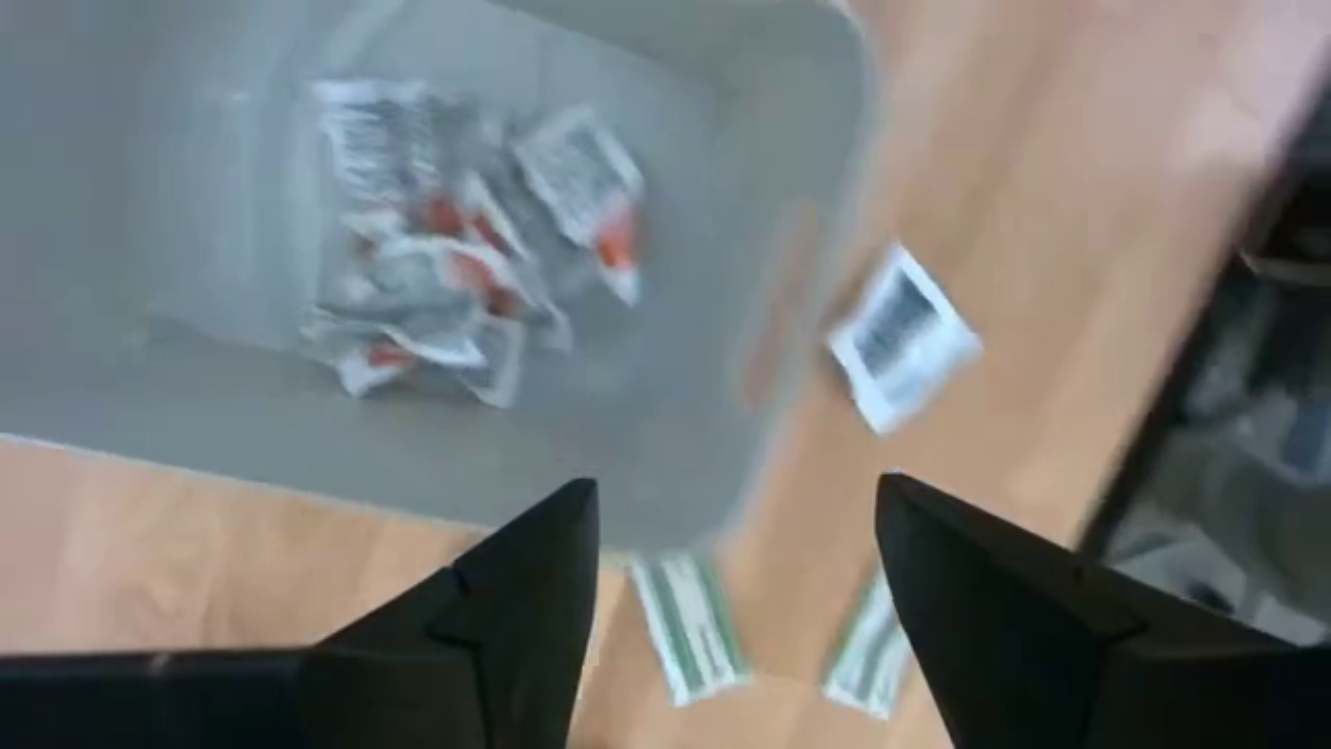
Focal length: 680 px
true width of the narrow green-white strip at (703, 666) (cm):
3.1
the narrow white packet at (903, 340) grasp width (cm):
4.6
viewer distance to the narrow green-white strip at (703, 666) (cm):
27.0
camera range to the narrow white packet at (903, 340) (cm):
24.6
